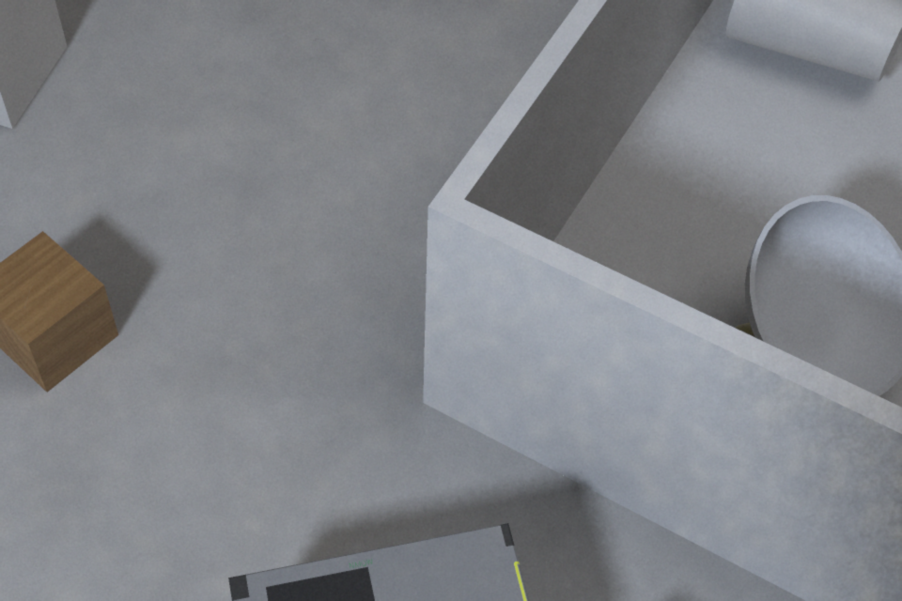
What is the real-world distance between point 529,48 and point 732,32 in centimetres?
12.1

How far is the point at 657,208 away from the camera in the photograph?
86.3cm

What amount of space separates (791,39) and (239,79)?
32.3cm

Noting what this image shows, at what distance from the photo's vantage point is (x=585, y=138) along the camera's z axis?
31.84 inches

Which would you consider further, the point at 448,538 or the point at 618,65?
the point at 618,65

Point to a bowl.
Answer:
[830,290]

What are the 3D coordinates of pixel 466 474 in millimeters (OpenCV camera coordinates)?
(8, 88, 773)

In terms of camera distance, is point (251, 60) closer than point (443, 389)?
No

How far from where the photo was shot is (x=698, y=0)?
91.2 cm

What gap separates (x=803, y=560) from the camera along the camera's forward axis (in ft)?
2.339

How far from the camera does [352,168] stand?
2.877ft

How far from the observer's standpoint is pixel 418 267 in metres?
0.841

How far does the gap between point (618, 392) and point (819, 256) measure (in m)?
0.165

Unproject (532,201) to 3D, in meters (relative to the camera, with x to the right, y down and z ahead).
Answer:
(0.040, -0.049, 0.765)

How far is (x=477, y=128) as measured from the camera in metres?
0.896

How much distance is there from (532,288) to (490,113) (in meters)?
0.265

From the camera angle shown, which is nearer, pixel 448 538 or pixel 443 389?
pixel 448 538

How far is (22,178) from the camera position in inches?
34.11
